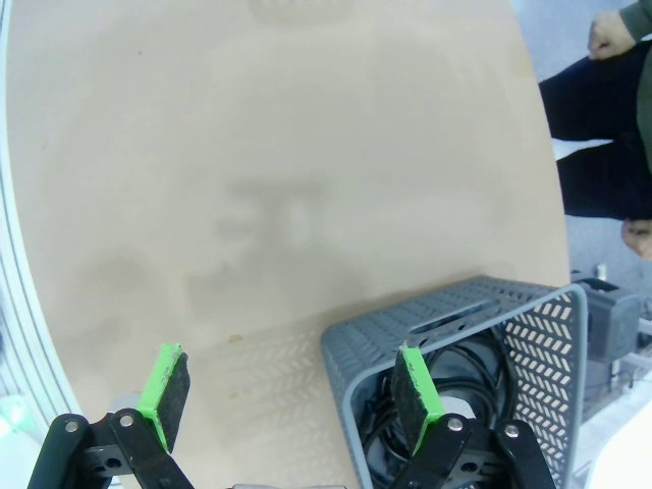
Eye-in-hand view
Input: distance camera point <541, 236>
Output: It's 39.0 cm away.
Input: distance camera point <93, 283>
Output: It's 29.6 cm away.
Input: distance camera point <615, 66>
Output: It's 46.9 cm away.
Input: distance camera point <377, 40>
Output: It's 32.6 cm away.
